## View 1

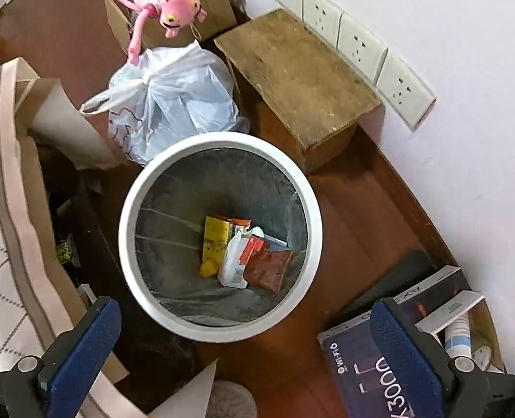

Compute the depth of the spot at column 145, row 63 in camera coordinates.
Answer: 556 mm
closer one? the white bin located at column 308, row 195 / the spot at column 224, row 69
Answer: the white bin located at column 308, row 195
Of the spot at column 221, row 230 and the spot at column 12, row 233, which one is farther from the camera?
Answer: the spot at column 221, row 230
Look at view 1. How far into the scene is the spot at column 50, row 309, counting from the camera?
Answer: 263 mm
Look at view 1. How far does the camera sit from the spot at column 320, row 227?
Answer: 325 mm
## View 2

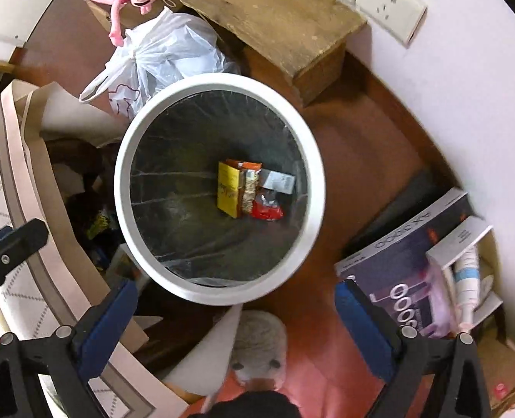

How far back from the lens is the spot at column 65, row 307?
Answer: 194 mm
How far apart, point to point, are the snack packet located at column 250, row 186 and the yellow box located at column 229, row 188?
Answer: 43 mm
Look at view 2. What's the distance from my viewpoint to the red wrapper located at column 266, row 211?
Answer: 438 mm
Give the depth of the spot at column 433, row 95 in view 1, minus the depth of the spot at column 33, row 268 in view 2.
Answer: 121 mm
